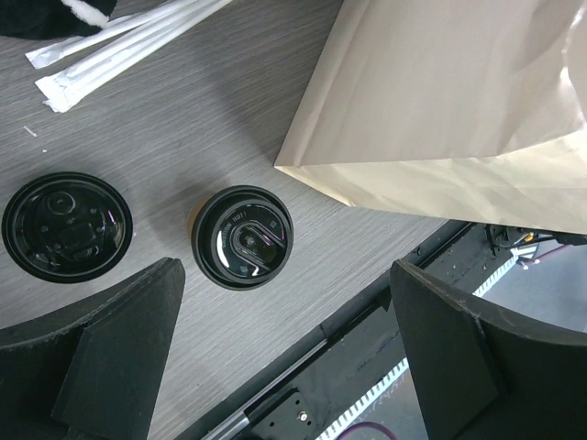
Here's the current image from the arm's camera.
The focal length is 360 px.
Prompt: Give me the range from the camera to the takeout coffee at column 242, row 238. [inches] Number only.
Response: 11

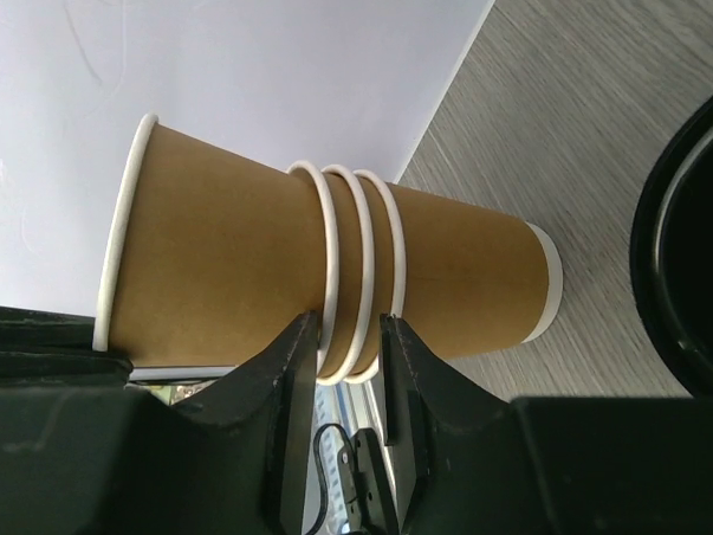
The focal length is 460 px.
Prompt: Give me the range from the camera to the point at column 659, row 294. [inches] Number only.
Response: 5

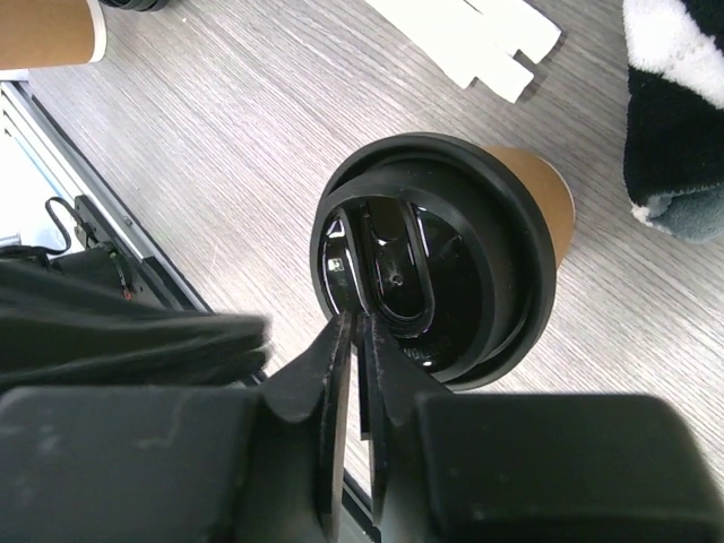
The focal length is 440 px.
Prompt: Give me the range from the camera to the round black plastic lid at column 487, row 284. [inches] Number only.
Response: 5

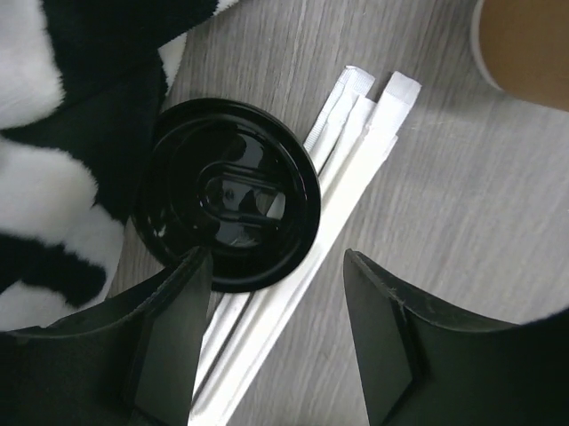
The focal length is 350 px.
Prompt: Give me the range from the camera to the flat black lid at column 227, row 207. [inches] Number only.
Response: 7

